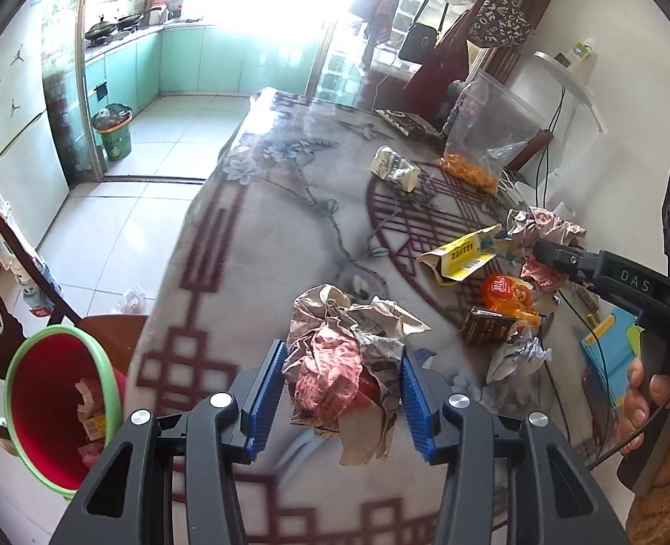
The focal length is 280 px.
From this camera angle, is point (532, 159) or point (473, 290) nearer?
point (473, 290)

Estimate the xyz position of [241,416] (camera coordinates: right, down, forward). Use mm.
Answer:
(-28, 42, 71)

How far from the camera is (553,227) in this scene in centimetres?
16.7

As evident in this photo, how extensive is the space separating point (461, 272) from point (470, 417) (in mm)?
308

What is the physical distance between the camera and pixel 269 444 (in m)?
0.203

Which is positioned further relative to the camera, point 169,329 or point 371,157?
point 371,157

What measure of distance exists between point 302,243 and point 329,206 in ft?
0.280

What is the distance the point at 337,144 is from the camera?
509 mm

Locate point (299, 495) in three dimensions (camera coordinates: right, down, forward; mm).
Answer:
(-32, 190, 181)

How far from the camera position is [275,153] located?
1.430 ft

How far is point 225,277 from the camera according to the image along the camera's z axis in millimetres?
284

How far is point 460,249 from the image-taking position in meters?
0.364

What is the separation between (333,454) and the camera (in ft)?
0.691

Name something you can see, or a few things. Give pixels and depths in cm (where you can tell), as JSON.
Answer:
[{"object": "wooden chair", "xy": [109, 332], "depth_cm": 47.4}, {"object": "table", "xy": [259, 246], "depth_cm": 32.0}, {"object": "yellow carton", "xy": [461, 257], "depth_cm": 36.6}, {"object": "crumpled paper wad", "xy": [340, 359], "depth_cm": 10.2}, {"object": "dark small box", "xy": [488, 325], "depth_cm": 29.3}, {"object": "green bin", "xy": [113, 132]}]

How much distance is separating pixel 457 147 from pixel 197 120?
206.3 centimetres

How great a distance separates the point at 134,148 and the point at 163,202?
2.411 ft

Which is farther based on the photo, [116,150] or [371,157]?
[116,150]

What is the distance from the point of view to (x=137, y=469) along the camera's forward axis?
4.1 cm
